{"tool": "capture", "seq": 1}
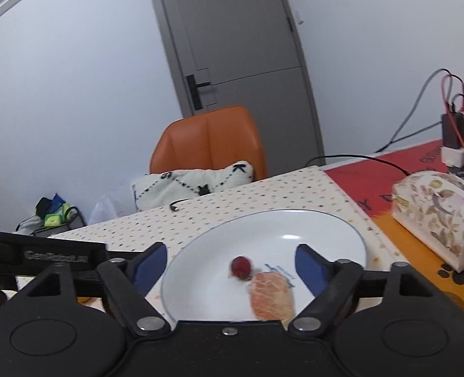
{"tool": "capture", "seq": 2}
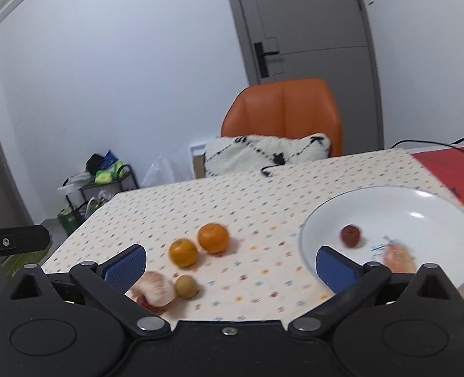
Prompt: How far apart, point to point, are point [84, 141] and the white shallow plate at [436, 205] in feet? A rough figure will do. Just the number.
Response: 8

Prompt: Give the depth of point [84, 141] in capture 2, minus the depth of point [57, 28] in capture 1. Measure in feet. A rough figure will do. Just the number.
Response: 2

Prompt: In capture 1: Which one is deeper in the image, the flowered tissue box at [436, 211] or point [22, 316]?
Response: flowered tissue box at [436, 211]

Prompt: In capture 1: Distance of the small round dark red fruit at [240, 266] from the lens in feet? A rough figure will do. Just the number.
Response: 1

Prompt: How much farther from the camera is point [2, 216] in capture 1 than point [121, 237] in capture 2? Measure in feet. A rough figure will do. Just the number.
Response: 5

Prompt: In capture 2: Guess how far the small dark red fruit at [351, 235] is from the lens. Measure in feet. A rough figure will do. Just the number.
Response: 1

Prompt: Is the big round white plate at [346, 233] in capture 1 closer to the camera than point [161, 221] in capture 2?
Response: yes

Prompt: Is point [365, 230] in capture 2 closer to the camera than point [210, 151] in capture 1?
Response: yes

